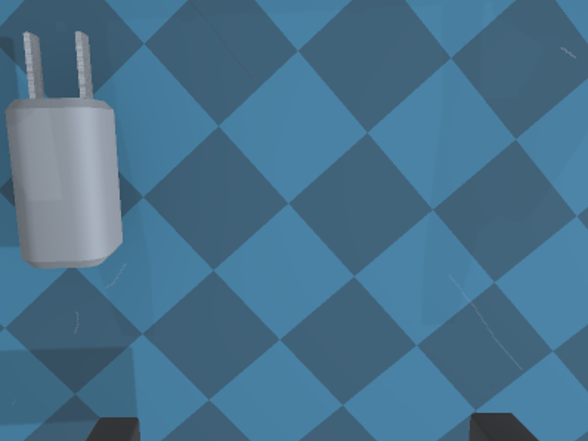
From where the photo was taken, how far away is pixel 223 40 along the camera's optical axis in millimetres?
145

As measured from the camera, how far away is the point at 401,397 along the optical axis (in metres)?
0.17

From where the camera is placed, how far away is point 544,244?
16.5cm

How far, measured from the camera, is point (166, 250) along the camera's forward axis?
15.4 cm

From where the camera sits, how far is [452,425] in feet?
0.57

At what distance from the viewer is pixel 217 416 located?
0.17 metres

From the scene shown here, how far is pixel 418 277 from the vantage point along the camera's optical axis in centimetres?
16.3

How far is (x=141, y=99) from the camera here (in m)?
0.15

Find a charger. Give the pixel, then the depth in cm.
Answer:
(64, 169), 12.0 cm

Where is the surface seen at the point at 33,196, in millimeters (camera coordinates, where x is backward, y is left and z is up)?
(-121, 63, 6)

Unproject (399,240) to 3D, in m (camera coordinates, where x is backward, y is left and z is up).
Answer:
(-0.160, -0.031, -0.006)
